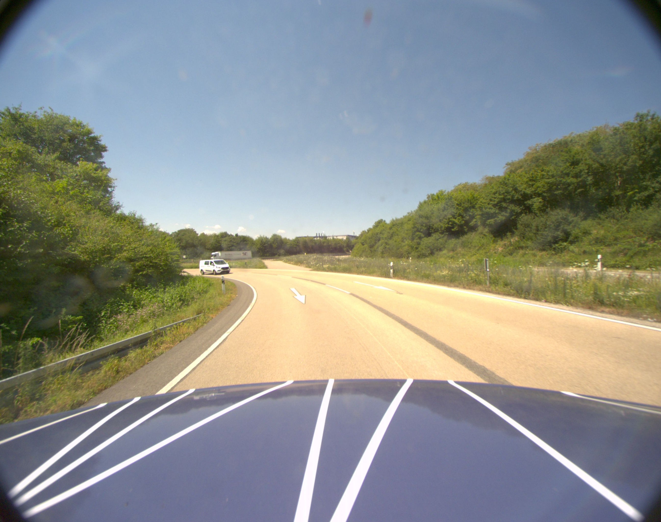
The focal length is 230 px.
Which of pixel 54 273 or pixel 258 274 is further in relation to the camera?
pixel 258 274

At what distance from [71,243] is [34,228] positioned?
4.68 ft

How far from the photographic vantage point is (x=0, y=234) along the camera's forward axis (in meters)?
5.47

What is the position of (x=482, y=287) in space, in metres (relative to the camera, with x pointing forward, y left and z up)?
(8.88, -5.77, -0.92)

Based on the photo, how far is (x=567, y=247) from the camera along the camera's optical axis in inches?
860

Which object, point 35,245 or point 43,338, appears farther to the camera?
point 35,245

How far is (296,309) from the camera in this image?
26.6 ft

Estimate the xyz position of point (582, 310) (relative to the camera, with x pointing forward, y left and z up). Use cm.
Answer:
(567, -613, -113)

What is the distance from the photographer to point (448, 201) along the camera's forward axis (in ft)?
142

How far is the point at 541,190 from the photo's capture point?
2457 centimetres

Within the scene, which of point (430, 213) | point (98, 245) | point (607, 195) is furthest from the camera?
point (430, 213)

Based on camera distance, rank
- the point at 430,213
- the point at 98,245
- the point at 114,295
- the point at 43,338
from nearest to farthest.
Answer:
1. the point at 43,338
2. the point at 98,245
3. the point at 114,295
4. the point at 430,213

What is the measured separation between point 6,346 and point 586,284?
1525 cm

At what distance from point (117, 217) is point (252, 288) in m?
8.94

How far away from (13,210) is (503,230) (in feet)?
139

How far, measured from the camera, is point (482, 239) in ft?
110

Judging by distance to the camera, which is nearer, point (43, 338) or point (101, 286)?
point (43, 338)

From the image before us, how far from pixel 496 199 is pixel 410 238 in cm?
1986

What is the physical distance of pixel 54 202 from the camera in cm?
977

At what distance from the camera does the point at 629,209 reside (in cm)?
1947

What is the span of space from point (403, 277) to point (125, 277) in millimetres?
14138

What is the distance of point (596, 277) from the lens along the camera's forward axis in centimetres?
804

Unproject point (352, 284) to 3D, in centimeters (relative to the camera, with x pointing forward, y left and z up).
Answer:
(1376, -120, -125)
